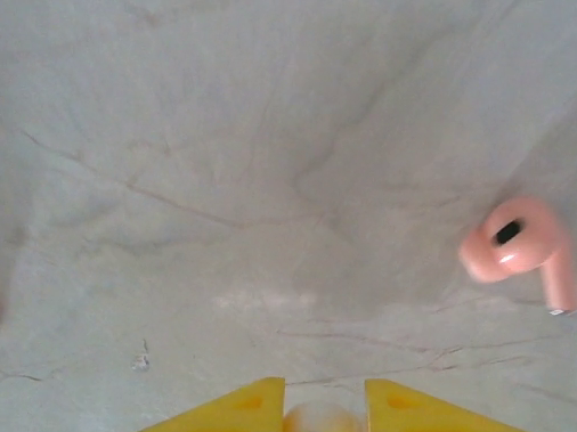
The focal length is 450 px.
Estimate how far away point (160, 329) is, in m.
0.13
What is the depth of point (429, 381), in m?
0.12
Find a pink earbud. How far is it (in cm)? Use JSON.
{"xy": [522, 237], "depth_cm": 9.3}
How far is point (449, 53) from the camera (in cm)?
9.3
